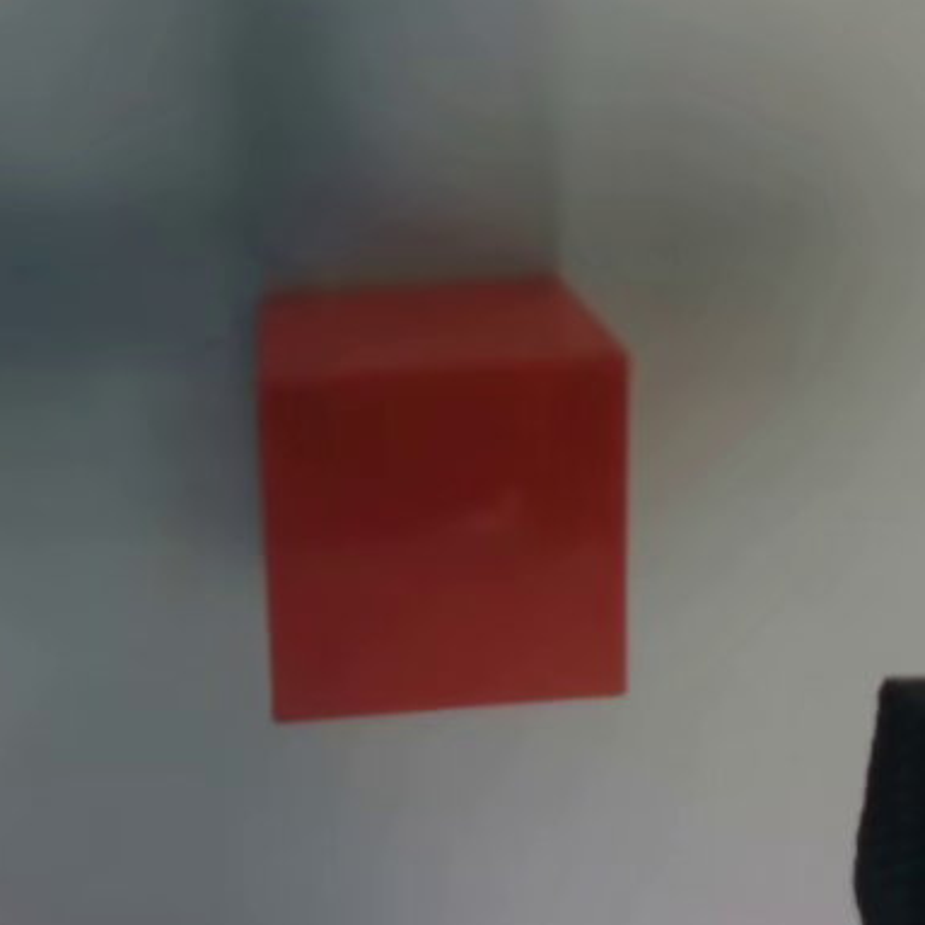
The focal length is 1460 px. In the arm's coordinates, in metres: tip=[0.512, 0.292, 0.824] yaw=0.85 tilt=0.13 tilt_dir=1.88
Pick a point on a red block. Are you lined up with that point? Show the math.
Red block: pixel (443, 421)
Going straight down, the gripper lands at: (381, 563)
Error right in the picture ≈ 0.007 m
Error up in the picture ≈ 0.015 m
Picture right, in the arm's axes = (cos(yaw), sin(yaw)) = (cos(0.85), sin(0.85)) = (0.660, 0.751)
Picture up, in the arm's axes = (-sin(yaw), cos(yaw)) = (-0.751, 0.660)
Move = error right · picture right + error up · picture up = 0.007 · (0.660, 0.751) + 0.015 · (-0.751, 0.660) = (-0.007, 0.015) m
Goal = tip + move = (0.512, 0.292) + (-0.007, 0.015) = (0.505, 0.307) m
Distance to move = √((-0.007)² + 0.015²) = 0.017 m
Lined up (within 0.02 m)? 0.017 < 0.02, so yes
